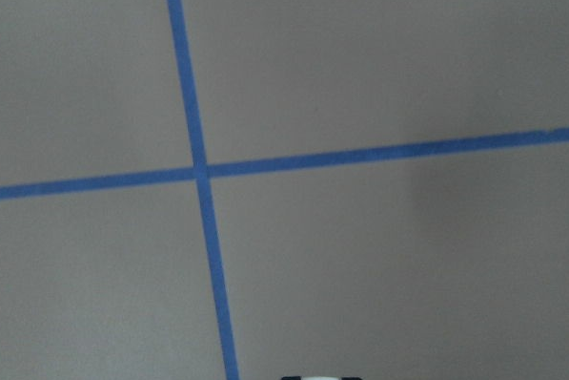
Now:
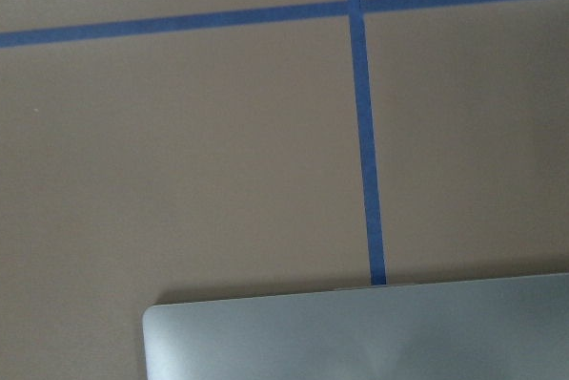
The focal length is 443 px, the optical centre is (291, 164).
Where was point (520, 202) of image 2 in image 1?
[357, 343]
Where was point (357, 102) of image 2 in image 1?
[209, 258]
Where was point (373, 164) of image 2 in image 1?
[226, 312]
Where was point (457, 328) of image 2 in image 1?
out of view
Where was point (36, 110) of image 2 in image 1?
out of view
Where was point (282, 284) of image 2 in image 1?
out of view
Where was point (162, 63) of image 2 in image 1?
[34, 226]
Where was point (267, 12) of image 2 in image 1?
[122, 179]
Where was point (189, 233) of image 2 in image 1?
[73, 369]
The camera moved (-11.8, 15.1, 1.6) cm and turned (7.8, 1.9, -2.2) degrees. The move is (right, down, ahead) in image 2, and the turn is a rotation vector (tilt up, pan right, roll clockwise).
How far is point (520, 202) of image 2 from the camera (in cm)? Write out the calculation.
Match in image 1: (357, 343)
Lens distortion: small
Corrected for the turn = (357, 343) rotated by (-7.8, -1.9, 2.2) degrees = (337, 419)
Parallax in y = 419 - 202 = 217 px
Pixels from centre = 419 - 164 = 255 px
Depth = (focal length * move down - pixels from centre * move ahead) / parallax = (443 * 15.1 - 255 * 1.6) / 217 = (6689.3 - 408) / 217 = 6281.3 / 217 = 28.9 cm
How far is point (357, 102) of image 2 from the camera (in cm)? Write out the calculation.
Match in image 1: (209, 258)
Lens distortion: small
Corrected for the turn = (209, 258) rotated by (-7.8, -1.9, 2.2) degrees = (185, 320)
Parallax in y = 320 - 102 = 218 px
Pixels from centre = 320 - 164 = 156 px
Depth = (focal length * move down - pixels from centre * move ahead) / parallax = (443 * 15.1 - 156 * 1.6) / 218 = (6689.3 - 249.6) / 218 = 6439.7 / 218 = 29.5 cm
